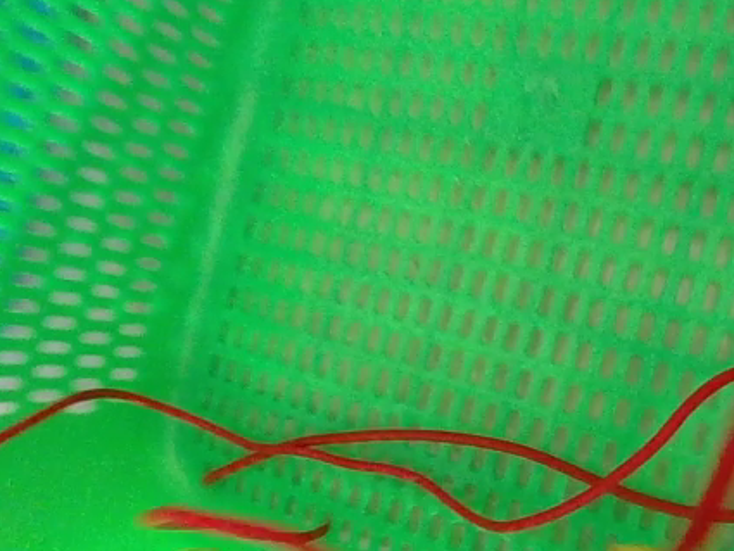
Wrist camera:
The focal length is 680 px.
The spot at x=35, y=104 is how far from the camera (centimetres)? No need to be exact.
Its depth is about 18 centimetres.
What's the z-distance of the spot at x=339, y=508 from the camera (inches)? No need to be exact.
8 inches or so.
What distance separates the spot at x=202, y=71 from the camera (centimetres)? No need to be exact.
Approximately 22 centimetres.
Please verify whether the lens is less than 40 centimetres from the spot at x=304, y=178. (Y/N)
Y.
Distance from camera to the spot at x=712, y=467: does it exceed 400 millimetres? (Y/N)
N.
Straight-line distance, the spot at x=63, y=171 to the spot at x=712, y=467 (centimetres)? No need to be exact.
It comes to 19 centimetres.
